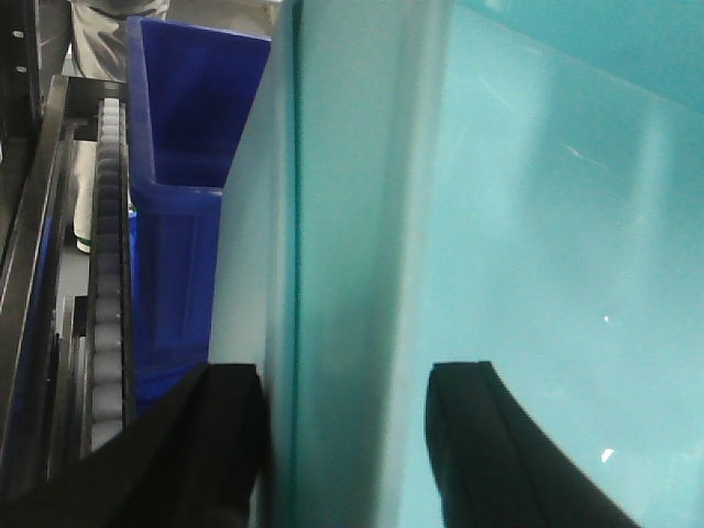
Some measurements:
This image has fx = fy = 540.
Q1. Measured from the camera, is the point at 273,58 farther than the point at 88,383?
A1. no

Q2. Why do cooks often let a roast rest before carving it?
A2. Resting helps the meat hold on to its juices when it is cut.

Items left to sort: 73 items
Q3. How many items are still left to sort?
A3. There are 73 items left to sort.

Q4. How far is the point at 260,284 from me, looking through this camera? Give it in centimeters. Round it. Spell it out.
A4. fifteen centimetres

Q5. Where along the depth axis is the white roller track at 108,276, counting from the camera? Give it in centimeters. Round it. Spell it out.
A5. fifty-two centimetres

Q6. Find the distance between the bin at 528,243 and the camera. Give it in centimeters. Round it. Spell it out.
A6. twenty-three centimetres

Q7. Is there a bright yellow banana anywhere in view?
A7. No, there isn't one.

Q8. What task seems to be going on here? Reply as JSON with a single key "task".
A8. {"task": "handling something pale teal with a two-fingered gripper"}

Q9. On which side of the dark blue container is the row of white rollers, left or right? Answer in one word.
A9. Left

